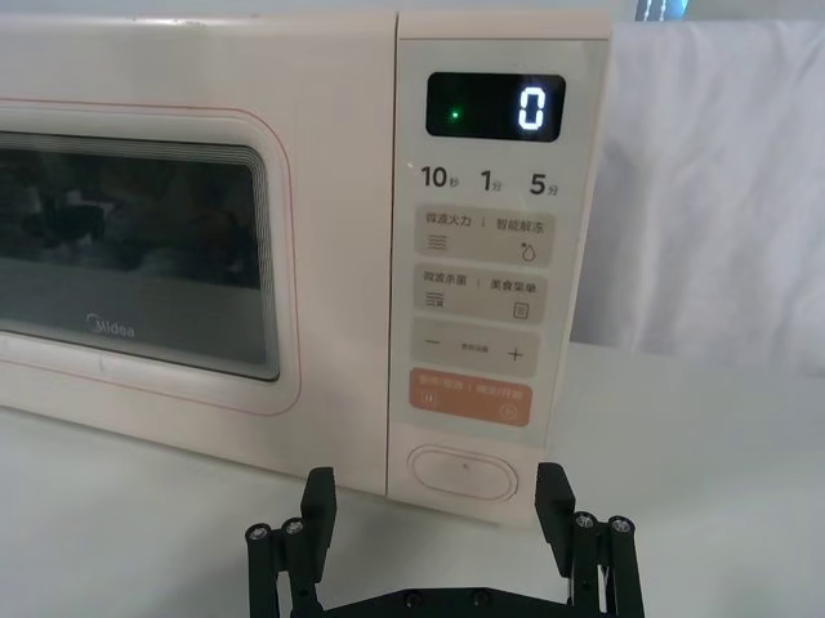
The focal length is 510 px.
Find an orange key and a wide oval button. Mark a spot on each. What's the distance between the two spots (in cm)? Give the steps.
Orange key: at (471, 395), depth: about 24.4 cm
Wide oval button: at (463, 474), depth: about 26.3 cm
Gap across the image: about 4.4 cm
Depth gap = 26.3 - 24.4 = 1.9 cm
Straight-line distance = sqrt(gap across the image^2 + depth gap^2) = sqrt(4.4^2 + 1.9^2) = 4.8 cm
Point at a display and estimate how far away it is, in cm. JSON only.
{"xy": [522, 108], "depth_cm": 19.4}
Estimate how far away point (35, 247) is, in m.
0.293
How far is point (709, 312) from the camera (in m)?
0.545
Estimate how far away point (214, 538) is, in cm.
27.0
